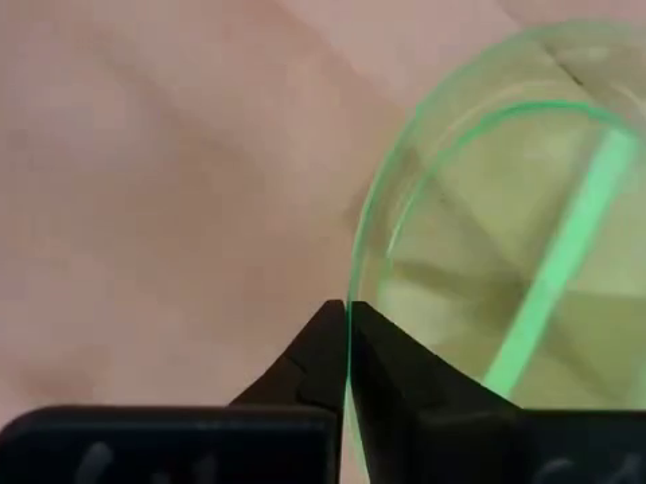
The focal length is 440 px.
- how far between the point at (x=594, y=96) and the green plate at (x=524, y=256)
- 2.3 inches
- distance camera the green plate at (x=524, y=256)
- 5.8 inches
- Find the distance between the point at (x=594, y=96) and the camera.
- 5.7 inches
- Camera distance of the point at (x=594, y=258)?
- 6.0 inches
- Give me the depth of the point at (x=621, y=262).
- 6.1 inches
